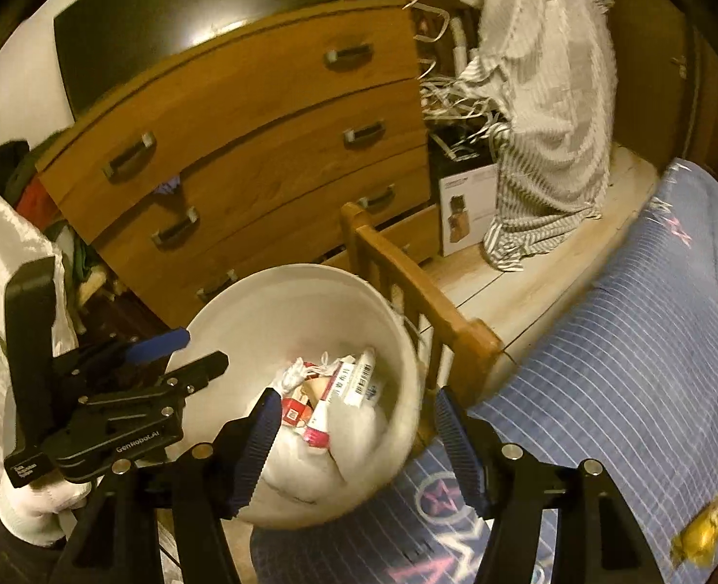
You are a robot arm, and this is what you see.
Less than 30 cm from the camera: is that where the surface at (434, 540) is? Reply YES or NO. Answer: YES.
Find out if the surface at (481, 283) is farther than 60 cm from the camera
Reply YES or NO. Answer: YES.
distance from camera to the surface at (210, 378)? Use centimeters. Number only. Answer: 16.8
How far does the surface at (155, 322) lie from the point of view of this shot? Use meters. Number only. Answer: 0.627
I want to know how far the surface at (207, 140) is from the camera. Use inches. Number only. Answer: 16.4
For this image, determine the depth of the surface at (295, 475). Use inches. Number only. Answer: 12.9
